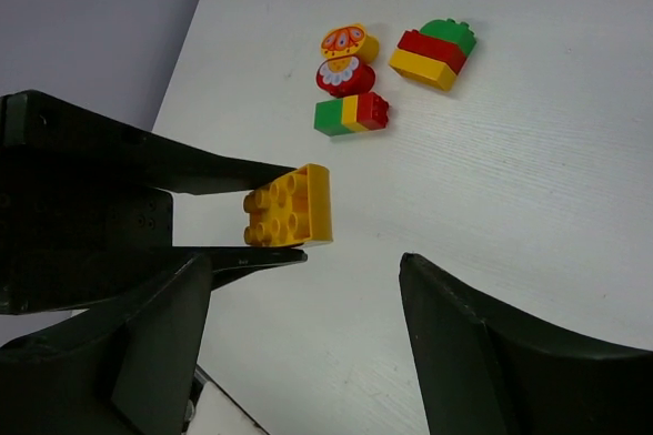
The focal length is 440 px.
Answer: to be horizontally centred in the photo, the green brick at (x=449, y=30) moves left.
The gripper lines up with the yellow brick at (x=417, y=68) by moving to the right.
